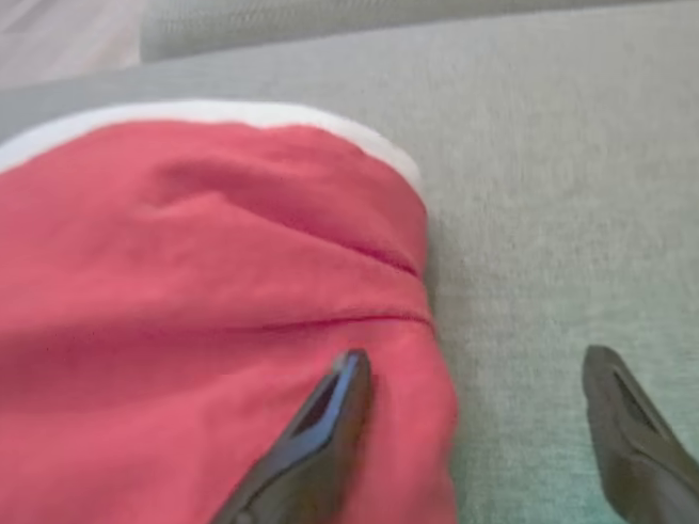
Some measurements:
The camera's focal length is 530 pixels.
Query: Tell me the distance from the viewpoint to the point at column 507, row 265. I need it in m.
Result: 0.159
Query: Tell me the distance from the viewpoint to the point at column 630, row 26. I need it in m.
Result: 0.258
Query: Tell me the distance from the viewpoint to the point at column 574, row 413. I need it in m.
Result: 0.121
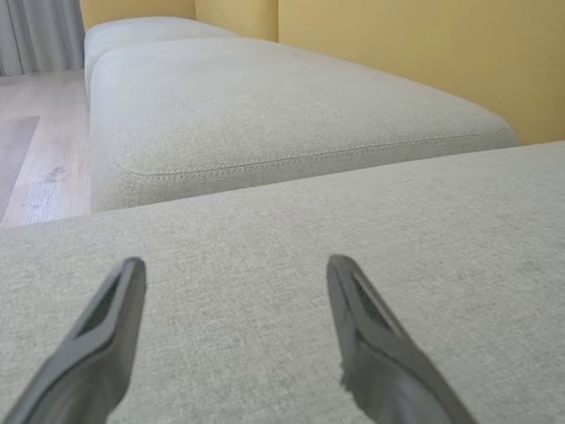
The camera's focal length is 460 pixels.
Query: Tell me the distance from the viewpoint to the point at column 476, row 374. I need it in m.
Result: 0.165
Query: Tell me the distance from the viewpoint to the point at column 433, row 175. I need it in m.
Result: 0.358
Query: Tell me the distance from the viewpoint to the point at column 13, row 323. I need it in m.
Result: 0.185
